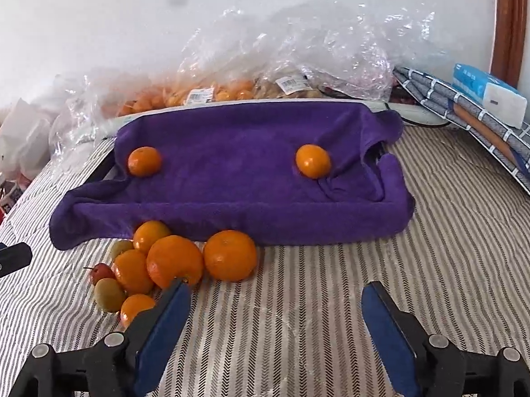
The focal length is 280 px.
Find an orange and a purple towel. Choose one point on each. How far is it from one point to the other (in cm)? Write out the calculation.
Orange: pixel (229, 251), depth: about 19.2 cm
Purple towel: pixel (229, 172), depth: about 29.6 cm
Difference across the image: about 7.3 cm
Depth difference = 29.6 - 19.2 = 10.4 cm
Distance = sqrt(difference across the image^2 + depth difference^2) = sqrt(7.3^2 + 10.4^2) = 12.7 cm
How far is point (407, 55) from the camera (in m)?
0.301
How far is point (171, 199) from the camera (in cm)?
27.2
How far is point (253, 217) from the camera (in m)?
0.210
